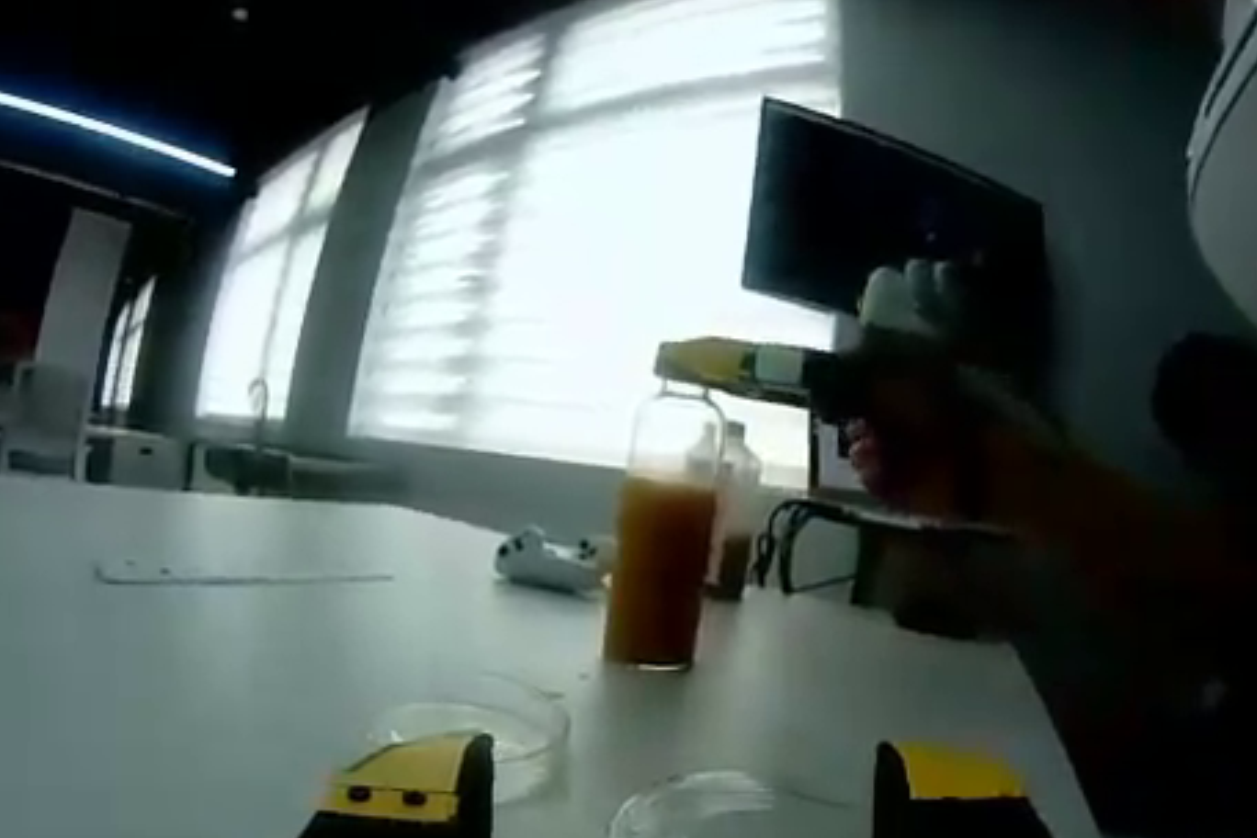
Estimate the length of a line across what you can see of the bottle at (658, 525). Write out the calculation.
Real span ≈ 6.5 cm
Edges: (619, 520), (712, 533)
Span in the image = √((712 - 619)² + (533 - 520)²) = 94 px
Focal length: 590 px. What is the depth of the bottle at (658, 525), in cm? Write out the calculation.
Depth = focal length × real span / span in the image = 590 × 6.5 / 94 = 40.8 cm
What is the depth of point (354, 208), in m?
2.249
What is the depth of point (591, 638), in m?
0.461
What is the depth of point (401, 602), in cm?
46.1
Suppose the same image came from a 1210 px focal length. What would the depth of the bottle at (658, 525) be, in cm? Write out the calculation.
Depth = focal length × real span / span in the image = 1210 × 6.5 / 94 = 83.7 cm
